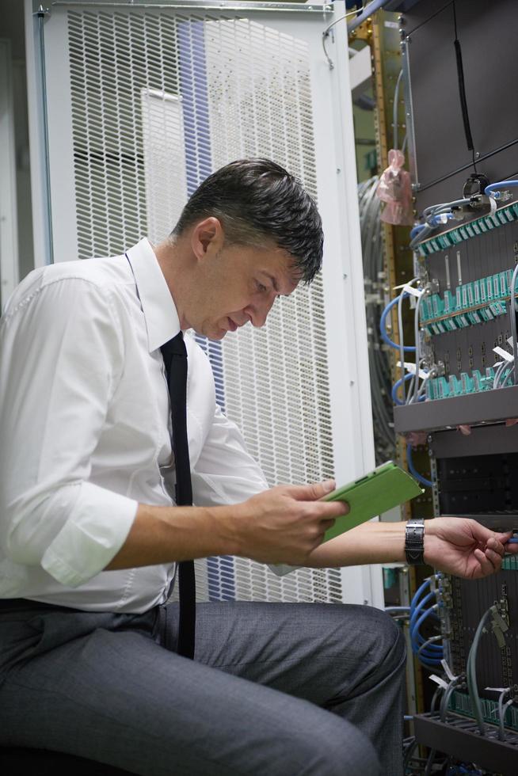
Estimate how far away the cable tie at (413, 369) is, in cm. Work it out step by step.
Edges: (396, 364), (430, 375)
Real size ≈ 8.4 cm
Size in the image = sqrt((430 - 396)^2 + (375 - 364)^2) = 36 px
Focal length ≈ 850 px
Depth = focal length * real size / size in the image = 850 * 8.4 / 36 = 198.3 cm
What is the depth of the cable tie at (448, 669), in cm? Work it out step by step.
Edges: (441, 660), (456, 681)
Real size ≈ 5.7 cm
Size in the image = sqrt((456 - 441)^2 + (681 - 660)^2) = 26 px
Depth = focal length * real size / size in the image = 850 * 5.7 / 26 = 186.3 cm
